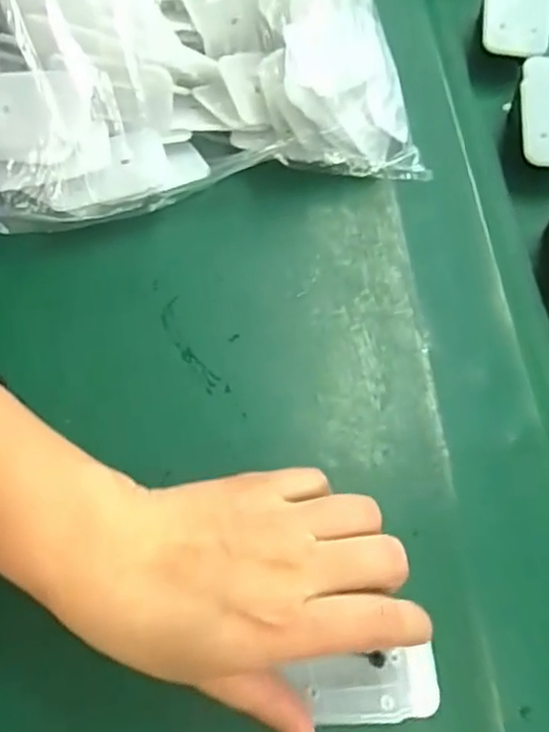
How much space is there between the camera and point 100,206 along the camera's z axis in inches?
13.66

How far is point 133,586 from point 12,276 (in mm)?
194

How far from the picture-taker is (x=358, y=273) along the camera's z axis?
363mm

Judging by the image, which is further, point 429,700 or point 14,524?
point 429,700

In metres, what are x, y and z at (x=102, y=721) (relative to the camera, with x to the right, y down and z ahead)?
(-0.077, 0.157, 0.297)

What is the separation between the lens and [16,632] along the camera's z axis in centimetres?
29.1

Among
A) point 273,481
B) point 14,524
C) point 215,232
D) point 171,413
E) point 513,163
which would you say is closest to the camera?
point 14,524

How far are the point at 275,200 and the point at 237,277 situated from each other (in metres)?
0.054

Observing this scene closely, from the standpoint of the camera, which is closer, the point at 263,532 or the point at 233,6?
the point at 263,532

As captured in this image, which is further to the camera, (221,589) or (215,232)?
(215,232)

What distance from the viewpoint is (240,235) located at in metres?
0.368

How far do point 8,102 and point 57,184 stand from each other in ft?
0.174

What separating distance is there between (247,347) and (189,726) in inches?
6.93

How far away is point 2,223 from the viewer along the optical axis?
0.335 meters

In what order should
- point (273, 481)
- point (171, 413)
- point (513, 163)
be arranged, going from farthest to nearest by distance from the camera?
point (513, 163) > point (171, 413) > point (273, 481)

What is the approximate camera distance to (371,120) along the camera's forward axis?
370mm

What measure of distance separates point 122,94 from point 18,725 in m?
0.310

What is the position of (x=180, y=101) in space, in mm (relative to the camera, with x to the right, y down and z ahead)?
(-57, -160, 383)

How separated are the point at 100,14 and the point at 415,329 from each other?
237 mm

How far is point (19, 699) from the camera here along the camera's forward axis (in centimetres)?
28.9

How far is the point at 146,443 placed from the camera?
1.084 ft

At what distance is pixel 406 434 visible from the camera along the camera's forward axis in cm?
33.3

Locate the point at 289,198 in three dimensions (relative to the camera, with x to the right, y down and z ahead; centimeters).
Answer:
(0.8, -9.8, 37.8)
